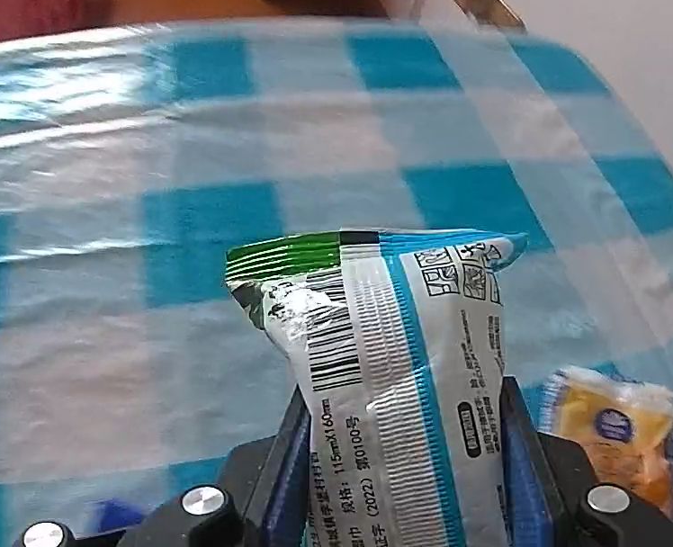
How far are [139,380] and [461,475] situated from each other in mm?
118

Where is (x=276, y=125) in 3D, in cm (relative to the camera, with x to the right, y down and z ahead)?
(-2.9, -6.9, 25.1)

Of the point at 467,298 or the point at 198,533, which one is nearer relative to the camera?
the point at 198,533

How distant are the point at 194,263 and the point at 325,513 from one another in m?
0.128

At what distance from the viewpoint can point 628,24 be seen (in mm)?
560

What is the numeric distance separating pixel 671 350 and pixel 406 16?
1.182 metres

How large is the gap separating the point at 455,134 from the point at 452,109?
0.021 m

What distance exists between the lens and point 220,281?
7.86 inches

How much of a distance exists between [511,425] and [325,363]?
36 mm

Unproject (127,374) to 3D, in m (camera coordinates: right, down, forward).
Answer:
(-0.071, 0.034, 0.174)

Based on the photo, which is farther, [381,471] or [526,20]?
[526,20]

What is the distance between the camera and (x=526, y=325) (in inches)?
8.08

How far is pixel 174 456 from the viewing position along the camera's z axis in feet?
0.528

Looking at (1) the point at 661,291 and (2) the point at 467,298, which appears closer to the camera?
(2) the point at 467,298

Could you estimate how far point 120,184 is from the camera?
0.717 feet

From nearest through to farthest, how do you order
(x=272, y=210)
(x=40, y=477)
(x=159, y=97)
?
(x=40, y=477), (x=272, y=210), (x=159, y=97)

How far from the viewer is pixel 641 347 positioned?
0.205 meters

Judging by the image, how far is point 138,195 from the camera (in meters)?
0.217

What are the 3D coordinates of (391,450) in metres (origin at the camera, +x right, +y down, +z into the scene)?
(0.010, 0.032, 0.096)

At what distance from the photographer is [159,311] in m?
0.189

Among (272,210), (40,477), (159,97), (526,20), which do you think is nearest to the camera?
(40,477)

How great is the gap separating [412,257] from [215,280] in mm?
108

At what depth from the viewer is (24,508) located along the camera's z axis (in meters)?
0.142
